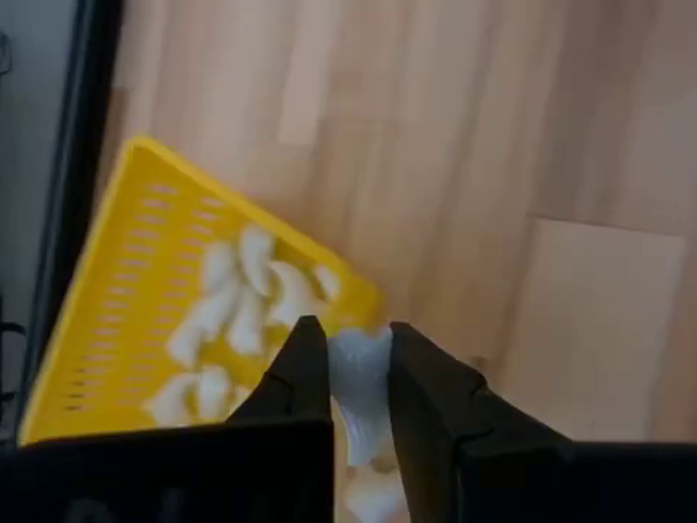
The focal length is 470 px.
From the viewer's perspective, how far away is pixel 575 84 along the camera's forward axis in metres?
0.154

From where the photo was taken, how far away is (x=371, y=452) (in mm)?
104

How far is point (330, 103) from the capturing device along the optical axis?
0.660ft

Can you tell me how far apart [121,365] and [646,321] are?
0.701 ft

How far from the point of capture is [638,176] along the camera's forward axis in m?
0.144

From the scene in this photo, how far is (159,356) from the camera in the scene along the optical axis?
0.228 meters

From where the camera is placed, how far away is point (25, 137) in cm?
186.7

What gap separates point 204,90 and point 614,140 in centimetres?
18.9

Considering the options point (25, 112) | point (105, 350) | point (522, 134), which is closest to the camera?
point (522, 134)

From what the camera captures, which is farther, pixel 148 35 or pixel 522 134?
pixel 148 35

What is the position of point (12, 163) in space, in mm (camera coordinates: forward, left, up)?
(1909, 1388, 404)

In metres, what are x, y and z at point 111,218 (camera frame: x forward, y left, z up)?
(0.184, 0.094, 0.017)

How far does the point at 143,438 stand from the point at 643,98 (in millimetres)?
165

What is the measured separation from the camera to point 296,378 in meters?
0.074

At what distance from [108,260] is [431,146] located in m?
0.138

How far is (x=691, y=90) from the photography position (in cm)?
13.8

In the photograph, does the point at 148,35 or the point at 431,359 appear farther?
the point at 148,35

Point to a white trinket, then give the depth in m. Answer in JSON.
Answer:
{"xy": [359, 391], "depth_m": 0.094}
